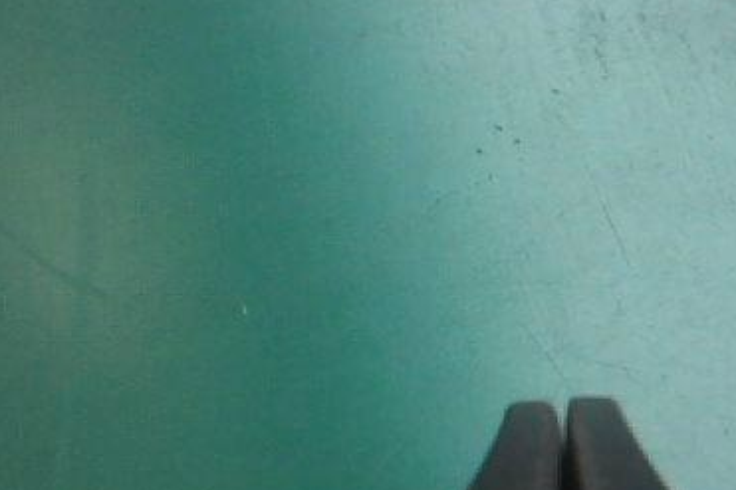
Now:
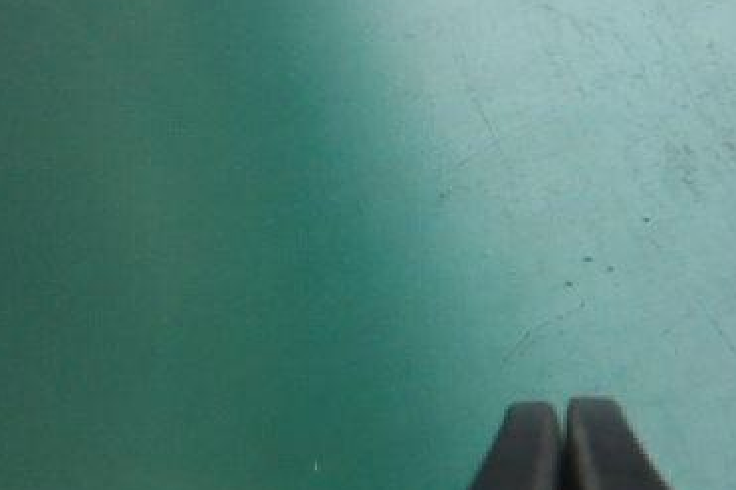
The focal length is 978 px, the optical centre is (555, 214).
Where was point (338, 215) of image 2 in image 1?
[254, 40]
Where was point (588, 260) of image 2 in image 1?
[497, 129]
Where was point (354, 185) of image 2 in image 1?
[269, 6]
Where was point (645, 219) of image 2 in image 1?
[554, 90]
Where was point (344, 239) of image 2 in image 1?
[261, 69]
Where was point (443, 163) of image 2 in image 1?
out of view
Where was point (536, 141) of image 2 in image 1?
out of view
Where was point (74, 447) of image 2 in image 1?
[9, 264]
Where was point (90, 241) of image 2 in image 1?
out of view
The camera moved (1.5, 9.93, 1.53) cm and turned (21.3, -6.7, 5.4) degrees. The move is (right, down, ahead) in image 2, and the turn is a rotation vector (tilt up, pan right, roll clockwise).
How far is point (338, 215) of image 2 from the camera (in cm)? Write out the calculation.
In image 1: (254, 40)
Lens distortion: small
Corrected for the turn = (254, 40) rotated by (-21.3, 6.7, -5.4) degrees = (377, 431)
Parallax in y = 431 − 215 = 216 px
Pixels from centre = 431 − 214 = 217 px
Depth = (focal length × move down − pixels from centre × move ahead) ÷ parallax = (978 × 9.93 − 217 × 1.53) ÷ 216 = (9711.54 − 332.01) ÷ 216 = 9379.53 ÷ 216 = 43.4 cm
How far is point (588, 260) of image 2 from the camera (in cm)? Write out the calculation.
In image 1: (497, 129)
Lens distortion: small
Corrected for the turn = (497, 129) rotated by (-21.3, 6.7, -5.4) degrees = (622, 501)
Parallax in y = 501 − 260 = 241 px
Pixels from centre = 501 − 214 = 287 px
Depth = (focal length × move down − pixels from centre × move ahead) ÷ parallax = (978 × 9.93 − 287 × 1.53) ÷ 241 = (9711.54 − 439.11) ÷ 241 = 9272.43 ÷ 241 = 38.5 cm
